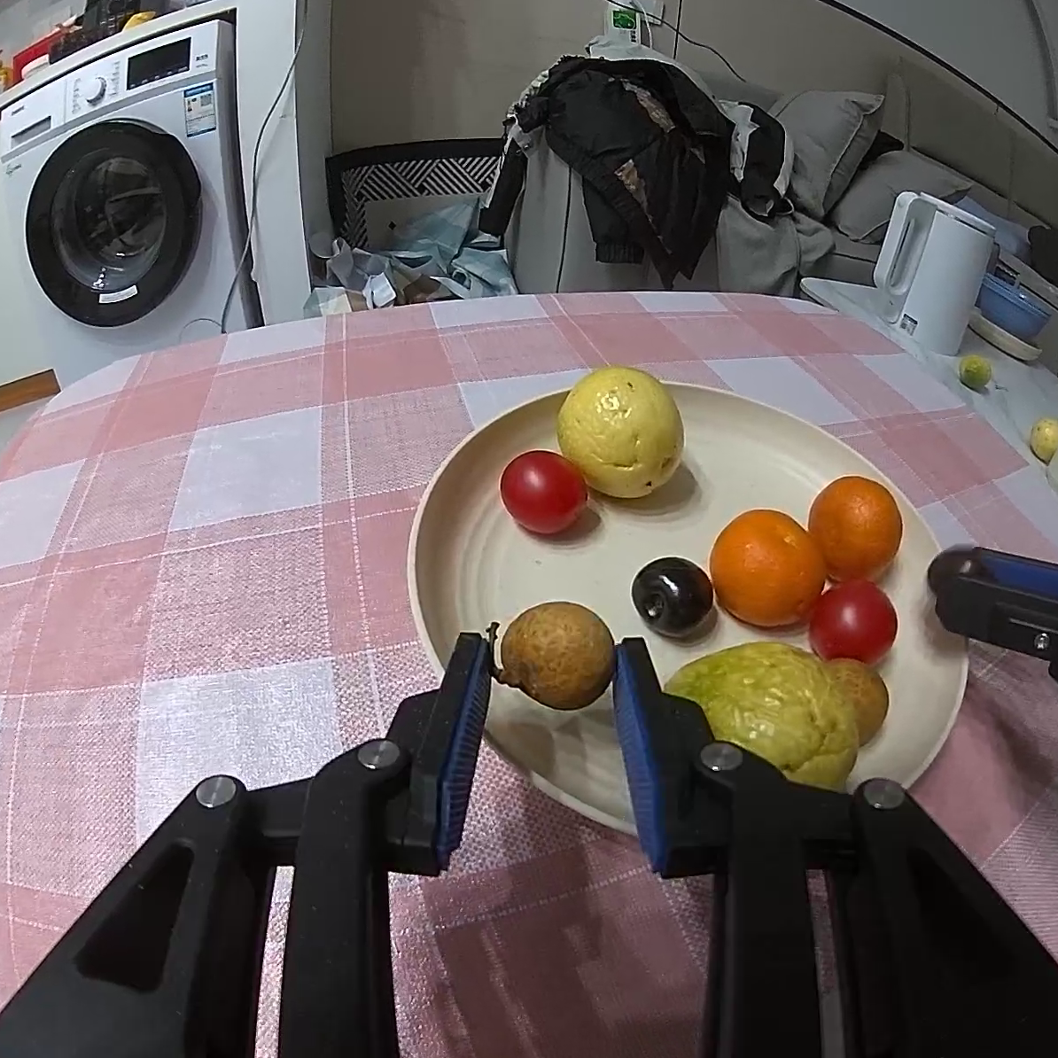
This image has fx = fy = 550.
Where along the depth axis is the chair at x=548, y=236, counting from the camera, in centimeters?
100 centimeters
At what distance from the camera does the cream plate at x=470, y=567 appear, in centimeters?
18 centimeters
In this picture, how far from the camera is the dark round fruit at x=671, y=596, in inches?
6 inches
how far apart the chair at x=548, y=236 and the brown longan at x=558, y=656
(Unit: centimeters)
107 centimeters
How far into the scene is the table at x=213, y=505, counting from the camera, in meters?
0.20 meters
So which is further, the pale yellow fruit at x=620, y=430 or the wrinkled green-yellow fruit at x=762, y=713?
the pale yellow fruit
